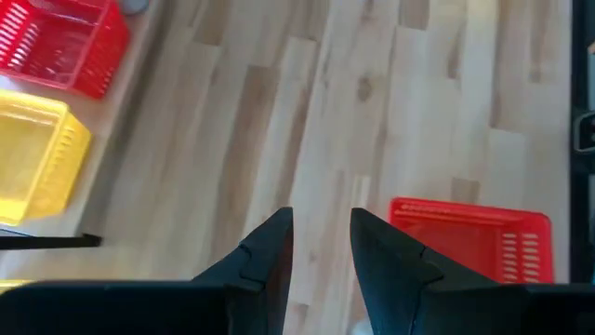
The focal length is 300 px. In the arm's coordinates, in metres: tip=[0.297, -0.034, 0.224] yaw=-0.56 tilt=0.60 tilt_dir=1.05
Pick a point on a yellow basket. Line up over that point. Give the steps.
Yellow basket: at (54, 135)
Spot straight below the gripper: (316, 239)
Offset right in the image ≈ -0.233 m
Offset up in the image ≈ 0.088 m
Image right, in the arm's axes = (cos(yaw), sin(yaw)) = (cos(-0.56), sin(-0.56)) = (0.847, -0.531)
Image up, in the arm's axes = (-sin(yaw), cos(yaw)) = (0.531, 0.847)
Move = offset right × image right + offset up × image up = -0.233 × (0.847, -0.531) + 0.088 × (0.531, 0.847) = (-0.151, 0.198) m
New position = tip + move = (0.297, -0.034) + (-0.151, 0.198) = (0.146, 0.164) m
Length of the move = √((-0.151)² + 0.198²) = 0.249 m
Lined up before moving (within 0.02 m)? 0.249 ≥ 0.02, so no
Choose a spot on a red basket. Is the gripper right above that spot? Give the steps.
Red basket: at (65, 36)
Spot straight below the gripper: (316, 239)
Offset right in the image ≈ -0.307 m
Offset up in the image ≈ 0.244 m
Image right, in the arm's axes = (cos(yaw), sin(yaw)) = (cos(-0.56), sin(-0.56)) = (0.847, -0.531)
Image up, in the arm's axes = (-sin(yaw), cos(yaw)) = (0.531, 0.847)
Move = offset right × image right + offset up × image up = -0.307 × (0.847, -0.531) + 0.244 × (0.531, 0.847) = (-0.130, 0.370) m
New position = tip + move = (0.297, -0.034) + (-0.130, 0.370) = (0.167, 0.336) m
Length of the move = √((-0.130)² + 0.370²) = 0.392 m
Lined up (within 0.02 m)? 0.392 ≥ 0.02, so no
